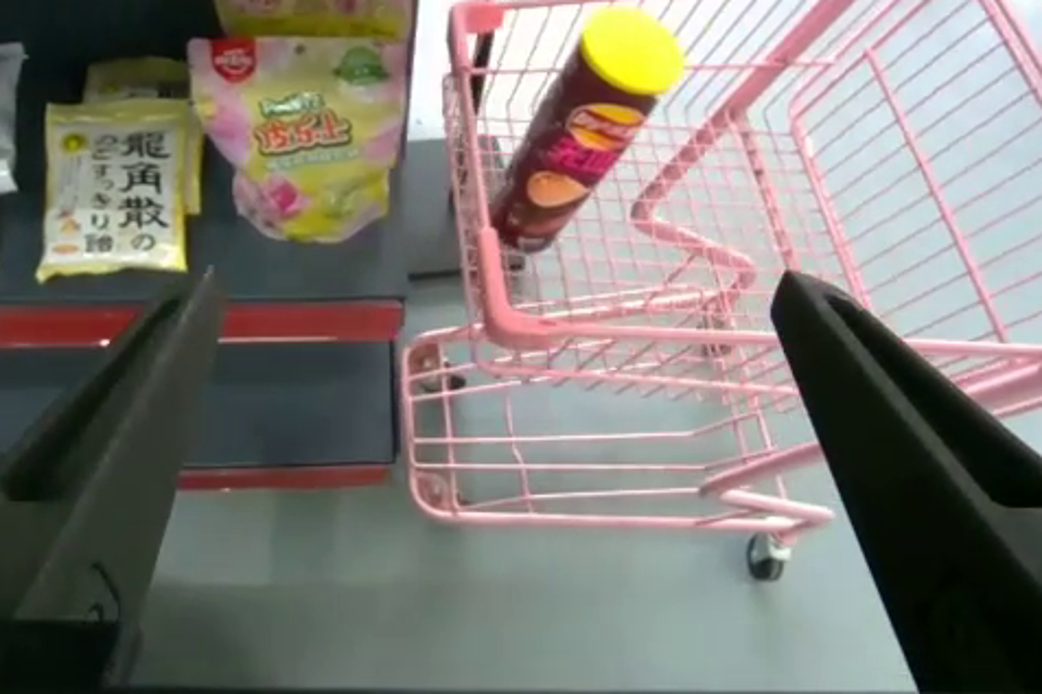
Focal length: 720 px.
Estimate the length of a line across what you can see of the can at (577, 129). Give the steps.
True span ≈ 6.6 cm
Edges: (541, 102), (616, 158)
Apparent span = sqrt((616 - 541)^2 + (158 - 102)^2) = 94 px
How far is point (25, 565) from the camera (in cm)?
6.9
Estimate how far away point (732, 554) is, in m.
1.158
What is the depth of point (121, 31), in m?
0.739
